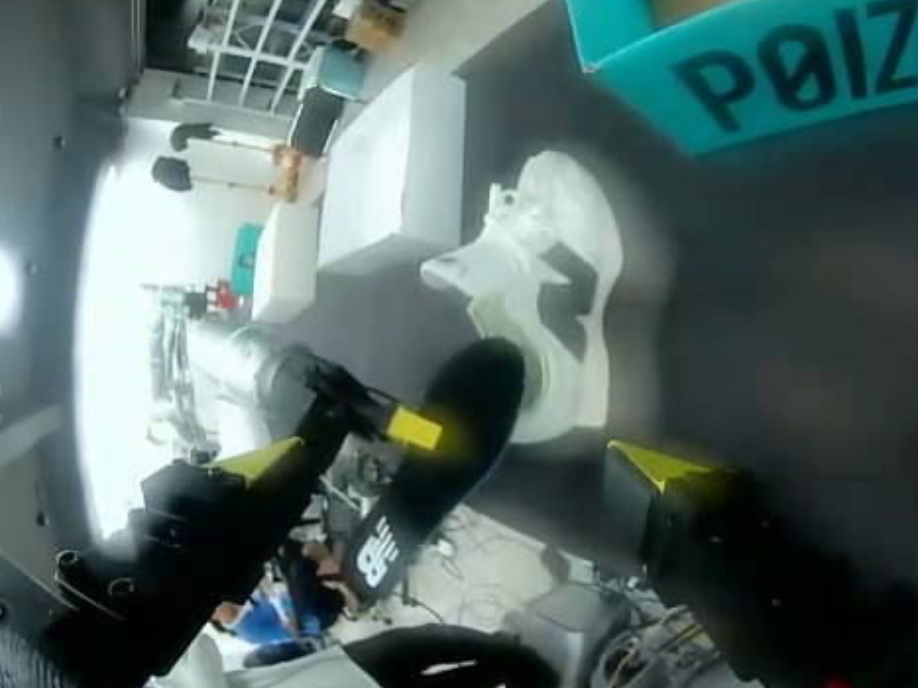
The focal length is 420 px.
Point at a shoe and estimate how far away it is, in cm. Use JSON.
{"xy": [541, 268], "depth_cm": 35.6}
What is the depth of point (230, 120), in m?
4.15
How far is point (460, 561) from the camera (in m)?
1.69
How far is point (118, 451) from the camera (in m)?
3.06
